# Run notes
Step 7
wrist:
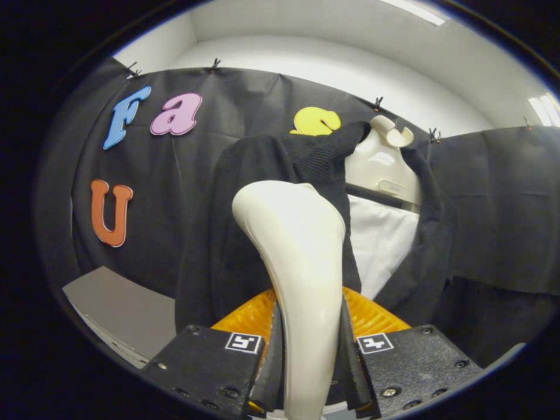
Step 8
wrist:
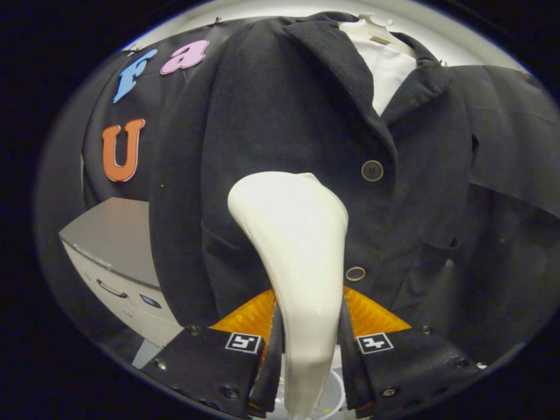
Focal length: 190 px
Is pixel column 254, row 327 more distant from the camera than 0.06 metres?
Yes
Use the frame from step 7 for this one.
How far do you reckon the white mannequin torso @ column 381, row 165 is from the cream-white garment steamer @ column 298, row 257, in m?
Around 0.190 metres
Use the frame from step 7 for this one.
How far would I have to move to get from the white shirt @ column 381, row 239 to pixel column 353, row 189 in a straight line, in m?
Around 0.076 metres
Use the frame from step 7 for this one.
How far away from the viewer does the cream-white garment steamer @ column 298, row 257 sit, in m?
Around 0.110 metres
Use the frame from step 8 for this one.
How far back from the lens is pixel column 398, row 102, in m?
Around 0.137 metres
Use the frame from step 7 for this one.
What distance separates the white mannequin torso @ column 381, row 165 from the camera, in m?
Around 0.216 metres
